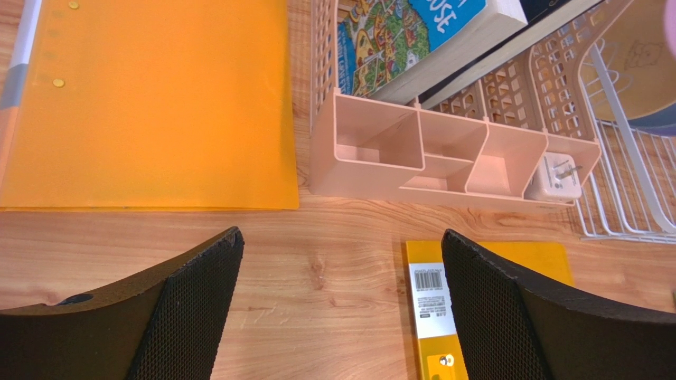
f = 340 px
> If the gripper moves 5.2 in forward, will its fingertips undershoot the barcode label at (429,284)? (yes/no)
No
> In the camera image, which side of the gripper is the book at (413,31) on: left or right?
right
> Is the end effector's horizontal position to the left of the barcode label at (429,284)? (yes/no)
Yes
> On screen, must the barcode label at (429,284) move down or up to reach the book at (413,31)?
up
